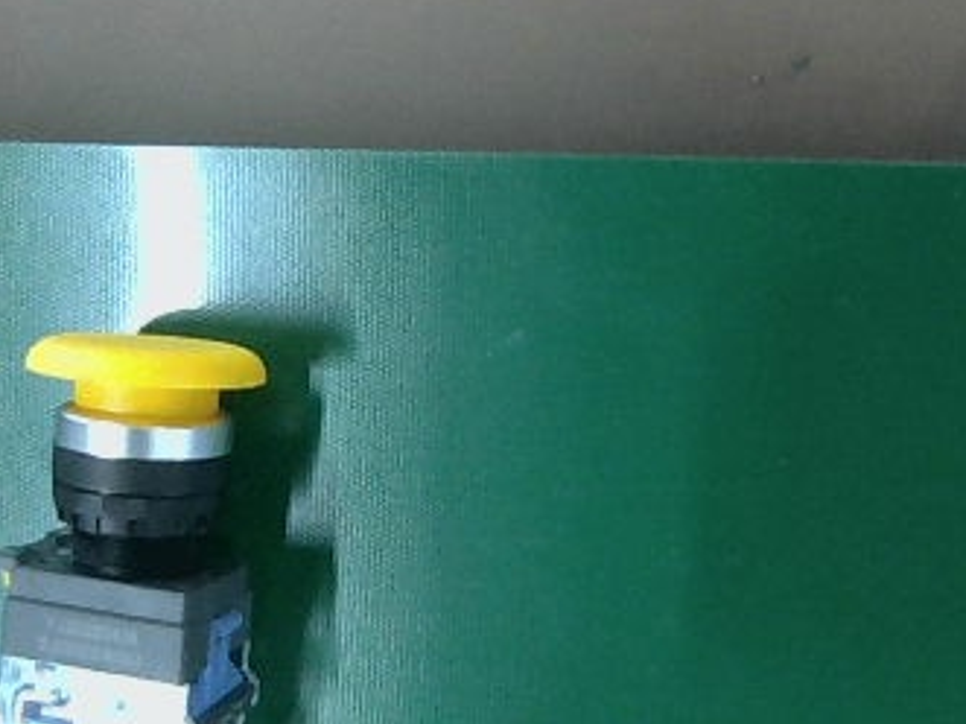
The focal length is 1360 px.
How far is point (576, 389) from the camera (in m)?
0.235
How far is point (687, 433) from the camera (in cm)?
23.1
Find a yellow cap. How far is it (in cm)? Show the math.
Pixel: (161, 380)
Edges: (74, 379), (264, 379)
Apparent size = 264 - 74 = 190 px
Actual size: about 3.2 cm
Distance from the camera = focal length * actual size / apparent size = 1360 * 3.2 / 190 = 22.9 cm
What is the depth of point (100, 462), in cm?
22.6
